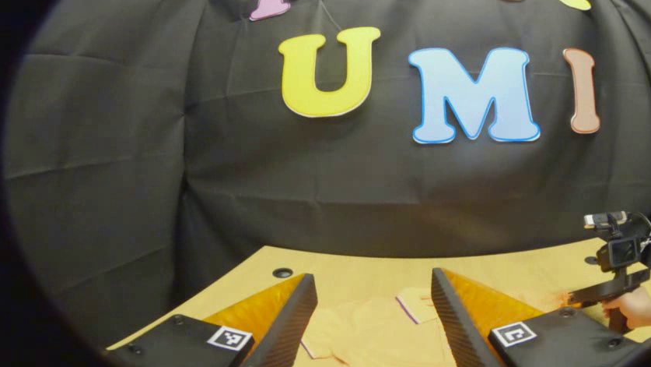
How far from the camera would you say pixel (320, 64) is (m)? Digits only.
0.702
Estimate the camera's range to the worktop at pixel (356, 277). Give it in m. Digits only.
0.614
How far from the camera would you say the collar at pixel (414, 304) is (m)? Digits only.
0.452
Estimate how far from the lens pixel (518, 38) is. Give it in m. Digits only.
0.449
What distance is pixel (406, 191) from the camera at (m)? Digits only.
0.662
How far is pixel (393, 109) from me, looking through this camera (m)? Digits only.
0.638
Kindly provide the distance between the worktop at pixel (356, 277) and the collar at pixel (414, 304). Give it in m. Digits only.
0.193
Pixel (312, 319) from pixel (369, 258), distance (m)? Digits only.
0.325
